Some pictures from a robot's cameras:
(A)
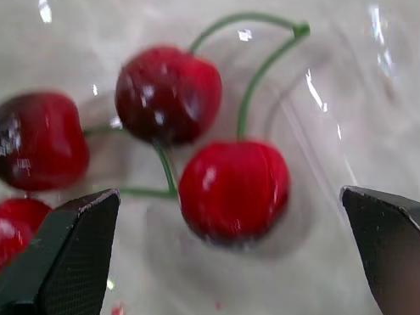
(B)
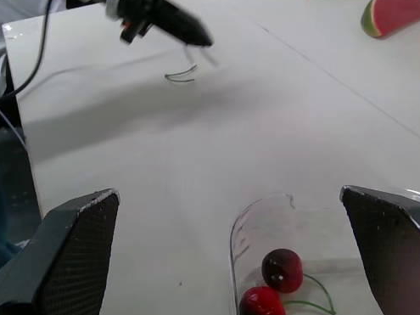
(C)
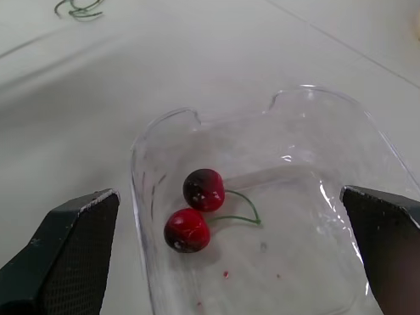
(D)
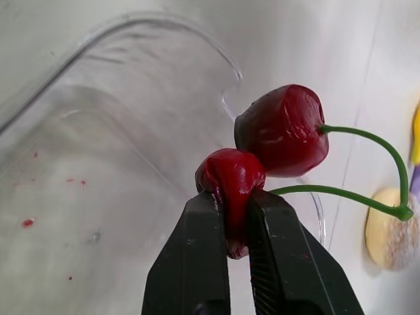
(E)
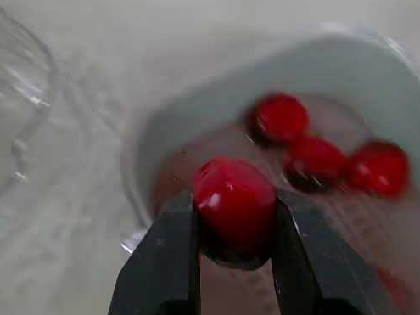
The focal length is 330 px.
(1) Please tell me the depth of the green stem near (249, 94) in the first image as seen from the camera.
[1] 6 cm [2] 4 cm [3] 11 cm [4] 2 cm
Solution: [3] 11 cm
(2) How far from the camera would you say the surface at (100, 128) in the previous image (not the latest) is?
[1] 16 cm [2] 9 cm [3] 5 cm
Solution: [1] 16 cm
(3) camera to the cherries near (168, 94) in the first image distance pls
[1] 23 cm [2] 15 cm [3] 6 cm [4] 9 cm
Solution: [4] 9 cm
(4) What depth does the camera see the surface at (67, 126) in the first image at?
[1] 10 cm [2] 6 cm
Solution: [1] 10 cm
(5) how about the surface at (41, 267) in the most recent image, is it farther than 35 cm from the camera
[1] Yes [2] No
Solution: [2] No
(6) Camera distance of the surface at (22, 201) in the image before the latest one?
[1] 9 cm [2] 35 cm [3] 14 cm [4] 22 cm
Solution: [3] 14 cm
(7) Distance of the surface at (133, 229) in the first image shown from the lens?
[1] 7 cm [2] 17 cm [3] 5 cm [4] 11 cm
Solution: [4] 11 cm
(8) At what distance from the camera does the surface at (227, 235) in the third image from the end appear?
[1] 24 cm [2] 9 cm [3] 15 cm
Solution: [1] 24 cm
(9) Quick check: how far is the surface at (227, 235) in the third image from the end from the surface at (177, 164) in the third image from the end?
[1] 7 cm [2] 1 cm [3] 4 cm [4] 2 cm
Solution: [1] 7 cm
